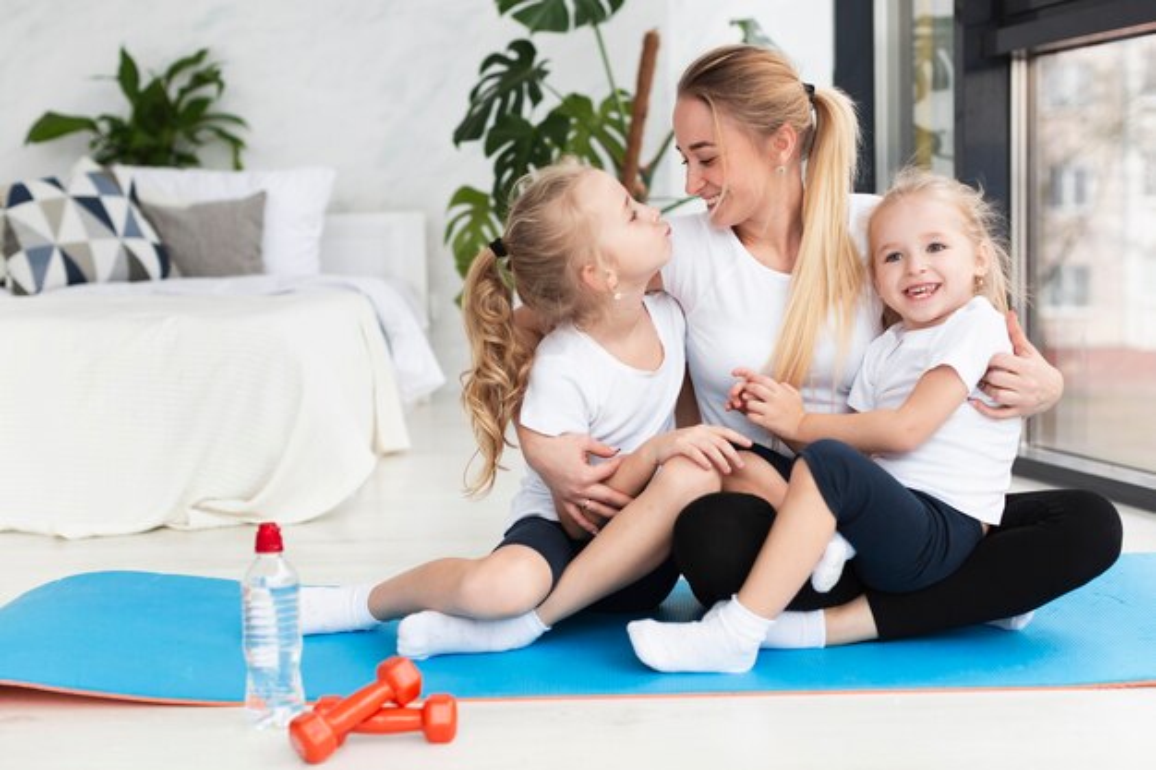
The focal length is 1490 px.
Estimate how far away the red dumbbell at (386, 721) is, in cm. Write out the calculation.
Edge pixels: (313, 709), (456, 707)
True size ≈ 15.3 cm
Size in the image = √((456 - 313)² + (709 - 707)²) = 143 px
Distance from the camera = focal length · true size / size in the image = 1490 · 15.3 / 143 = 159.4 cm
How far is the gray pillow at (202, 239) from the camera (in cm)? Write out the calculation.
Edge pixels: (139, 205), (266, 197)
True size ≈ 40.8 cm
Size in the image = √((266 - 139)² + (205 - 197)²) = 127 px
Distance from the camera = focal length · true size / size in the image = 1490 · 40.8 / 127 = 478.7 cm
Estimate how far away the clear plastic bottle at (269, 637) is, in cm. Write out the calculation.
Edge pixels: (266, 522), (275, 727)
True size ≈ 22.9 cm
Size in the image = √((275 - 266)² + (727 - 522)²) = 205 px
Distance from the camera = focal length · true size / size in the image = 1490 · 22.9 / 205 = 166.4 cm
